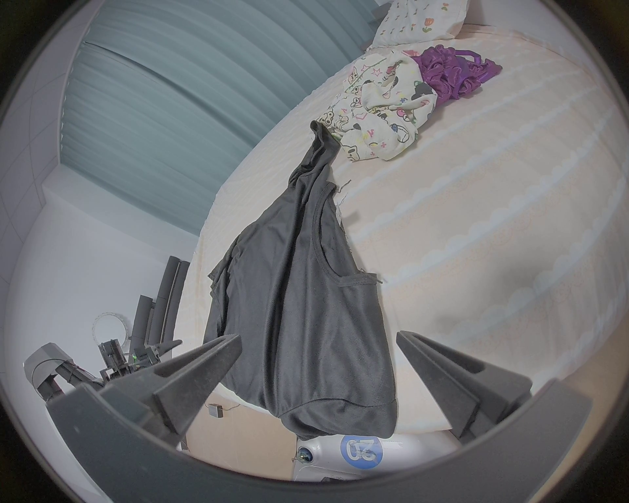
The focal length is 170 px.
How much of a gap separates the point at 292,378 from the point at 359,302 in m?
0.141

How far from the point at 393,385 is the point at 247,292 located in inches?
12.59

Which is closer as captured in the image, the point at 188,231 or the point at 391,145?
the point at 391,145

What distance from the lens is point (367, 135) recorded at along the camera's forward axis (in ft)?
0.681

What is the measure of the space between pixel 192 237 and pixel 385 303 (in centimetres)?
287.7

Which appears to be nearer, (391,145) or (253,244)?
(391,145)

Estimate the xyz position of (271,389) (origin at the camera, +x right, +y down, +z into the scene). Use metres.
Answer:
(-0.065, 0.207, 0.210)

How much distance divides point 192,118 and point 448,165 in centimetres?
187.5

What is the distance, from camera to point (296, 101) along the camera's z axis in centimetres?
110.7

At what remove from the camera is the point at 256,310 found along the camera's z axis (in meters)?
0.307

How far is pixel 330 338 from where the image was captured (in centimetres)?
19.0

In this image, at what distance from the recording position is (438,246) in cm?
15.4

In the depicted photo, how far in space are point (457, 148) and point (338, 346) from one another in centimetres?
30.0

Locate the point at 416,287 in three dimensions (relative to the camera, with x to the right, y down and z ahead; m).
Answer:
(0.104, 0.036, 0.155)

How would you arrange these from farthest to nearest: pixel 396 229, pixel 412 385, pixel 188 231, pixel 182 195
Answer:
pixel 188 231
pixel 182 195
pixel 396 229
pixel 412 385

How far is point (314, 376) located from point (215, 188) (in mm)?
2138

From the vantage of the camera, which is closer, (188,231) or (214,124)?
(214,124)

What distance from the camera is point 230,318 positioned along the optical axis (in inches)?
14.22

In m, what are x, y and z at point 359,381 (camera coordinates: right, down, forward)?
(0.046, 0.132, 0.145)

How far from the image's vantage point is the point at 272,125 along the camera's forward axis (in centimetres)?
126.6

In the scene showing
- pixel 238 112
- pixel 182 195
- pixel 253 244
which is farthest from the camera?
pixel 182 195

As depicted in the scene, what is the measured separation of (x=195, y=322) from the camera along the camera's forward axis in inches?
21.07

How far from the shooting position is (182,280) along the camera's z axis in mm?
1935
